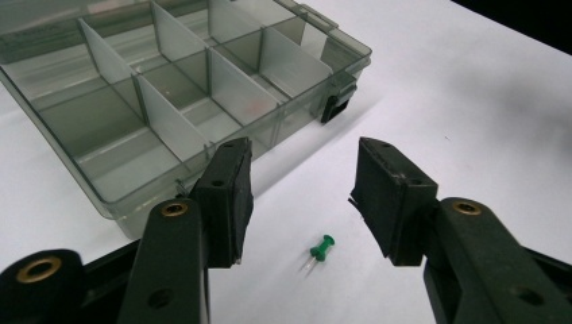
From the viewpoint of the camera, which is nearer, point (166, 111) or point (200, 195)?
point (200, 195)

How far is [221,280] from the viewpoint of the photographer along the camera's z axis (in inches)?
5.54

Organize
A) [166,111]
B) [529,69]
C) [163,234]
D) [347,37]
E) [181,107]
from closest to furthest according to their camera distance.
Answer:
1. [163,234]
2. [166,111]
3. [181,107]
4. [347,37]
5. [529,69]

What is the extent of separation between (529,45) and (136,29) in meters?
0.456

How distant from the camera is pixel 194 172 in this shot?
0.134 m

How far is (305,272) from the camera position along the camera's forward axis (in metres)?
0.150

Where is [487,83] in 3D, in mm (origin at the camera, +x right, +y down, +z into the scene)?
(207, -81, 299)

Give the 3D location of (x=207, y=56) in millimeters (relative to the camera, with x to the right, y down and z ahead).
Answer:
(-50, -67, 184)

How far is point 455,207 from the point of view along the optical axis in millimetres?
71

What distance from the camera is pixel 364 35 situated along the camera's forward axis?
0.311 metres

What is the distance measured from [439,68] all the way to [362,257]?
0.233m

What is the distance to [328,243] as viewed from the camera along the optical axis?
0.157 meters

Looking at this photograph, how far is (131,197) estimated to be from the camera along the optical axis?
0.116 metres

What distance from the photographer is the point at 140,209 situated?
0.126 metres

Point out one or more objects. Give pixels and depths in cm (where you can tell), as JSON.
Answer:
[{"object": "open box", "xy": [122, 196]}, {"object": "green pin", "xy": [323, 247], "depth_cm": 15.4}]

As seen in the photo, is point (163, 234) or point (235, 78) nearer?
point (163, 234)

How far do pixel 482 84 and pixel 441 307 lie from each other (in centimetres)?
30.4

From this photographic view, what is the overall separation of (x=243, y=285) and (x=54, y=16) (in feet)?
0.825
